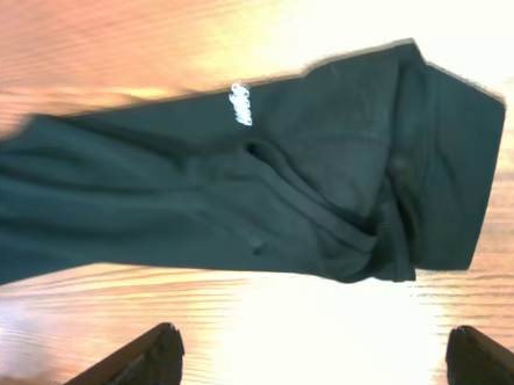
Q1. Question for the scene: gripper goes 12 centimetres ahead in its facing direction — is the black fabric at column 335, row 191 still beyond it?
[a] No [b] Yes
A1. [b]

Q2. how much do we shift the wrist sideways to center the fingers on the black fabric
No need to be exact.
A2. right: 2 centimetres

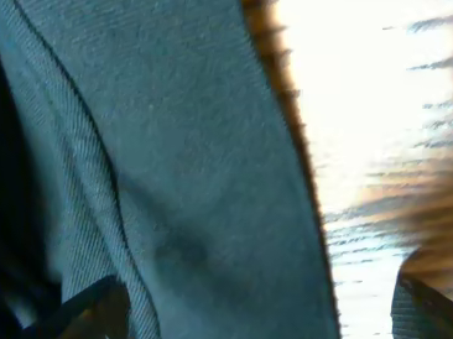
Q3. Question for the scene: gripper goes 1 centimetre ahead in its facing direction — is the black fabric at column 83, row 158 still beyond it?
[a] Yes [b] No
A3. [a]

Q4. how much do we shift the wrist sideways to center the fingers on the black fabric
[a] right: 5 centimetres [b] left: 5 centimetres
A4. [b]

